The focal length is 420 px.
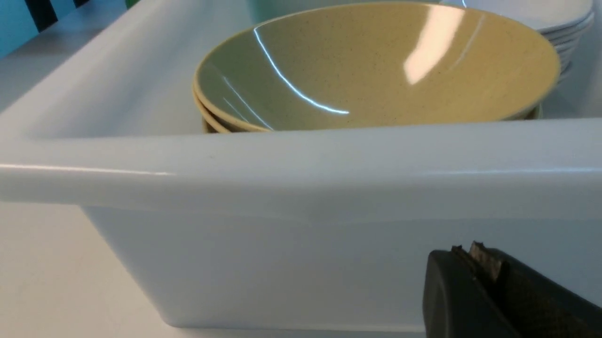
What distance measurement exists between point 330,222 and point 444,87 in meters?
0.217

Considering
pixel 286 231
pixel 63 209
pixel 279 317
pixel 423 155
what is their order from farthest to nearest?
pixel 63 209, pixel 279 317, pixel 286 231, pixel 423 155

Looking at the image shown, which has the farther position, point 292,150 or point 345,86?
point 345,86

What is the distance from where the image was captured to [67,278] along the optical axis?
0.984 ft

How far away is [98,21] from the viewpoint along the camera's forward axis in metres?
0.831

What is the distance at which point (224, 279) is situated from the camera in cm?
22.0

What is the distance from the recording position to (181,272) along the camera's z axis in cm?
21.7

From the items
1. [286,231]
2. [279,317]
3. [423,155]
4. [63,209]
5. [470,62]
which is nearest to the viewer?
[423,155]

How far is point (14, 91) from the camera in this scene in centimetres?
60.3

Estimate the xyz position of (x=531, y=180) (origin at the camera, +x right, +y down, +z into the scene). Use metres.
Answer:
(0.068, 0.002, 0.127)

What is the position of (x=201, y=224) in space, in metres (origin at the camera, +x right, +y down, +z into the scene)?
(-0.044, 0.022, 0.186)

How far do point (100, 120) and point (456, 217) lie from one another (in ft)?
0.555

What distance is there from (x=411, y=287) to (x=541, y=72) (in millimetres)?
153

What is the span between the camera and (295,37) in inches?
13.30

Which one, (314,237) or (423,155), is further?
(314,237)

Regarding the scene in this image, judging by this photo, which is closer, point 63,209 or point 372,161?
point 372,161

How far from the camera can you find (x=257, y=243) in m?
0.195

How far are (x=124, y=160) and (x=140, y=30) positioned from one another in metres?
0.152

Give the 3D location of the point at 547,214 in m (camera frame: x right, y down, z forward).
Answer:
(0.076, 0.012, 0.132)

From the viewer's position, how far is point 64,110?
7.47 inches

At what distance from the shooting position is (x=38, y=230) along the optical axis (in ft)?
1.125

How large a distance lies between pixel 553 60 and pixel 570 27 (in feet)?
0.457

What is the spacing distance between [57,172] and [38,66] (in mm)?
645
